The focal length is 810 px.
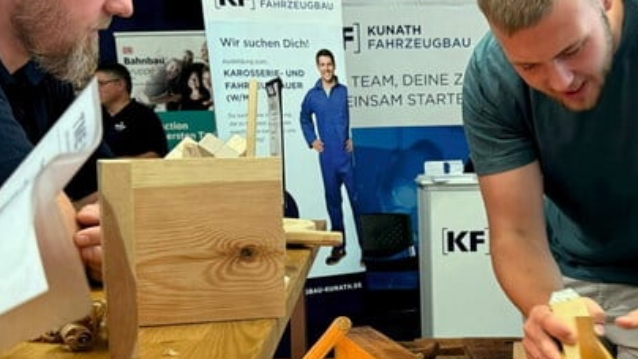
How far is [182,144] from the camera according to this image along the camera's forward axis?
3.89ft

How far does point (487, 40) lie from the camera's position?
197 cm

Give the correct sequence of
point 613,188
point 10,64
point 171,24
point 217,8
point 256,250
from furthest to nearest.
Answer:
point 171,24
point 217,8
point 613,188
point 10,64
point 256,250

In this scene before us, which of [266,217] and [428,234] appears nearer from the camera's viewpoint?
[266,217]

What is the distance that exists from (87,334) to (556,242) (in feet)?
5.47

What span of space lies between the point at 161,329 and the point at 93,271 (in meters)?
0.24

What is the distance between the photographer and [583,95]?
1.68 meters

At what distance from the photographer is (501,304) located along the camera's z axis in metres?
4.50

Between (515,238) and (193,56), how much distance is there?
13.0ft

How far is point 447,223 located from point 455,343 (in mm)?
2055

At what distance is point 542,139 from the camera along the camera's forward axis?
1.86 m

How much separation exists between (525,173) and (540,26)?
490mm

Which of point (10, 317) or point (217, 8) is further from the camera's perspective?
point (217, 8)

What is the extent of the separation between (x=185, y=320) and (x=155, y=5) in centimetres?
500

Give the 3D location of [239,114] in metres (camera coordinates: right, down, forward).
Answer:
(-0.45, -0.37, 4.59)

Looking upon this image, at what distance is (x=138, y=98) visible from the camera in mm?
5418

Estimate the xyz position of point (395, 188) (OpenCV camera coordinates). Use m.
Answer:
(0.58, 0.07, 6.05)

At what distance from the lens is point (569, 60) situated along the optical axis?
61.5 inches

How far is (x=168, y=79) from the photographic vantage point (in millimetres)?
5486

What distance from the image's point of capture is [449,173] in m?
4.79

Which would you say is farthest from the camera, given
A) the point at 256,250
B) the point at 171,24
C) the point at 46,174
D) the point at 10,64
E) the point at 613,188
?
the point at 171,24

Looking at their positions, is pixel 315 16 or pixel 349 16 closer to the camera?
pixel 315 16

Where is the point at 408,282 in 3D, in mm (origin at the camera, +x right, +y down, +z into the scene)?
(655, 748, 5888)
